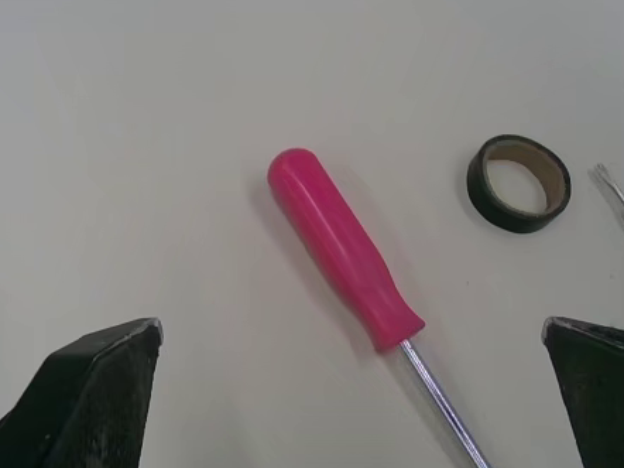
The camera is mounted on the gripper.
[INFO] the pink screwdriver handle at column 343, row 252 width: 2.1 centimetres
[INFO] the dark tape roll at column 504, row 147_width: 4.3 centimetres
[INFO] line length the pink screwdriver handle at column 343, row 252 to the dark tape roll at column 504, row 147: 9.8 centimetres
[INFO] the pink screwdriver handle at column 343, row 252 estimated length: 8.6 centimetres
